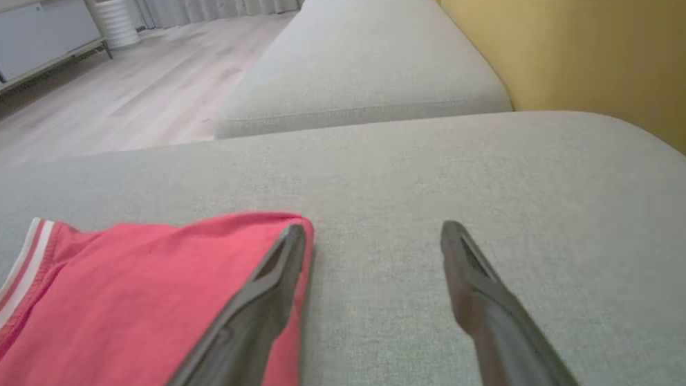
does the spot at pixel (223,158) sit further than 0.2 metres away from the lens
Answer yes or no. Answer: yes
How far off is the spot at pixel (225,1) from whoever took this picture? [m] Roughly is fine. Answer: It's about 3.48 metres away.
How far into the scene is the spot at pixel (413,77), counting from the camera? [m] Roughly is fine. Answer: Somewhere near 0.62 metres.
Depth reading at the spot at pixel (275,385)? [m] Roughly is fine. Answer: Depth: 0.18 metres.
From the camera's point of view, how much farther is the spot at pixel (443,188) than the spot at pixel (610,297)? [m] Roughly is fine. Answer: The gap is 0.11 metres.
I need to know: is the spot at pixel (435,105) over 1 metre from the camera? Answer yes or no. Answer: no
